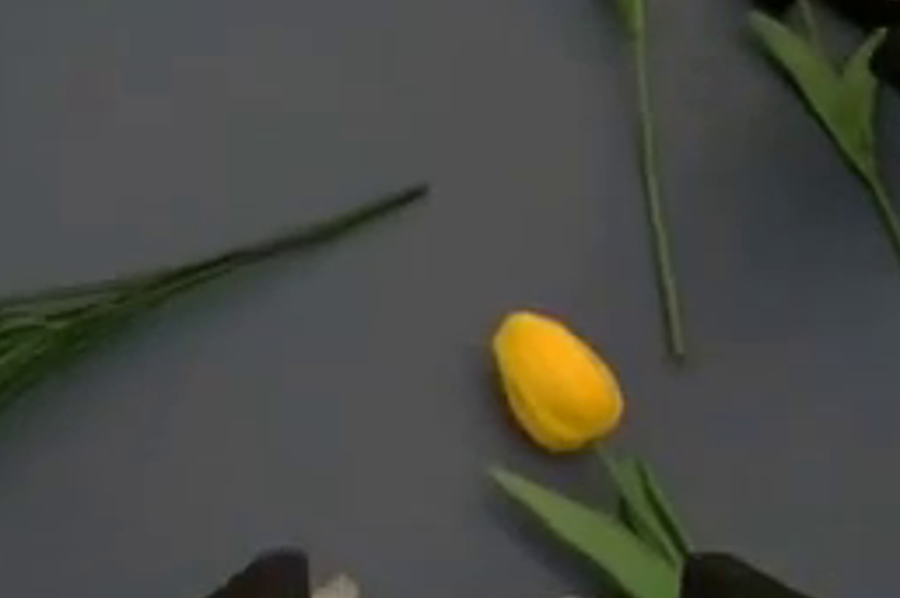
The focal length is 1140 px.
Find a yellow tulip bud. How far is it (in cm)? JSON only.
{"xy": [562, 389], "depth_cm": 35.8}
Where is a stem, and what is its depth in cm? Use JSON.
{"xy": [898, 232], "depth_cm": 52.2}
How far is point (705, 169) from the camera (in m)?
0.495
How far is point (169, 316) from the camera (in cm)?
35.2
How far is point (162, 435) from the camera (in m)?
0.328
